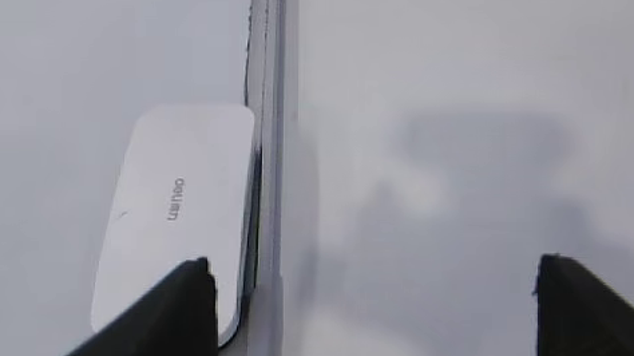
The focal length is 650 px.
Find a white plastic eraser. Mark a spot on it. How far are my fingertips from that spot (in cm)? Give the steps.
Where the fingertips would meet: pixel (375, 299), depth ≈ 12.1 cm
White plastic eraser: pixel (181, 209), depth ≈ 30.6 cm
Ahead = object depth - fingertip depth = 30.6 - 12.1 = 18.5 cm
Right of the fingertips ≈ -9.2 cm
Down from the fingertips ≈ -0.3 cm
Straight-line distance = √(ahead² + right² + down²) = √(18.5² + (-9.2)² + (-0.3)²) = 20.7 cm
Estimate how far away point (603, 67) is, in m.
0.422
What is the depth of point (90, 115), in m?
0.377
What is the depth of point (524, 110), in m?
0.400
